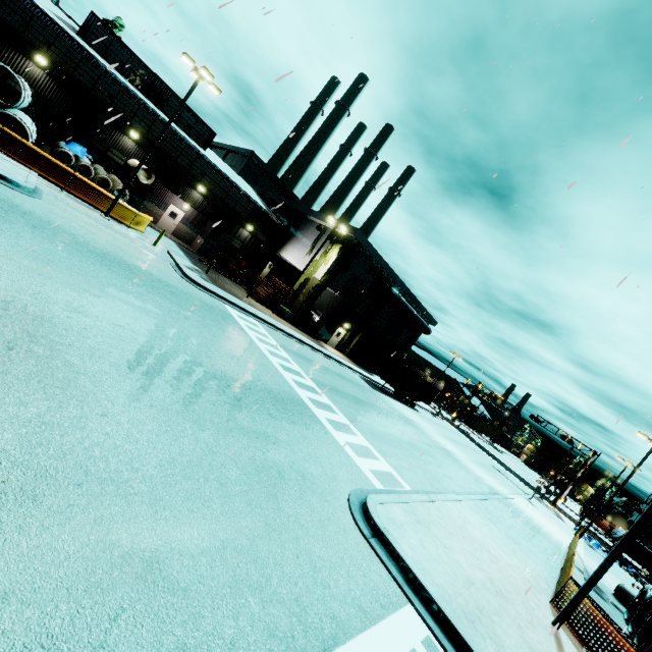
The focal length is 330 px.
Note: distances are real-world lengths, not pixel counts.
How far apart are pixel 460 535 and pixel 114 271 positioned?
15.5 metres

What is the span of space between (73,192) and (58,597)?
2138 centimetres

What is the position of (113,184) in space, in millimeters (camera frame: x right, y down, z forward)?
(-14385, -9556, 22078)

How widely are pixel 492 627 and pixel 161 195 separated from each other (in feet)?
115

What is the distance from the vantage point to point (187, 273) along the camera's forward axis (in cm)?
1967

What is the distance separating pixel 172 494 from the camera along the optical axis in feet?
16.5

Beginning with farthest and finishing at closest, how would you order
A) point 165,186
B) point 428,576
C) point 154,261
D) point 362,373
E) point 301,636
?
point 362,373 > point 165,186 > point 154,261 > point 428,576 > point 301,636

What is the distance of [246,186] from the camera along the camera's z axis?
122 ft

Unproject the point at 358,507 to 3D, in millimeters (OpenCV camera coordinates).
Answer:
(820, 4646, 8328)

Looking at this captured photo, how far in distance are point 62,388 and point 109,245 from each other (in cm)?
1211

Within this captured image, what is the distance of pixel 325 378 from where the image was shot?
20516mm

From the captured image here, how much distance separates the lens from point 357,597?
5645 millimetres

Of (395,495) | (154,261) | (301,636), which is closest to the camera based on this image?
(301,636)

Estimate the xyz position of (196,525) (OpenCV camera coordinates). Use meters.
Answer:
(-1.91, 2.94, 4.80)

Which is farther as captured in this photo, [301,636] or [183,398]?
[183,398]

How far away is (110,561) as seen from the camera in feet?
12.0

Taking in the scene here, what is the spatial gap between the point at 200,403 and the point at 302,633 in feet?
16.3

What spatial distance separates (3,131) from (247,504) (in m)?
21.1

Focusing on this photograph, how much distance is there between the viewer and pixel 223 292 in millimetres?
22000

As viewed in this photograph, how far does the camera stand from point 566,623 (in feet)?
32.6

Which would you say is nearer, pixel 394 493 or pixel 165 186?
pixel 394 493

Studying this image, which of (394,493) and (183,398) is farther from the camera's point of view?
(394,493)

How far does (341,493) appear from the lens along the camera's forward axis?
8.59 metres
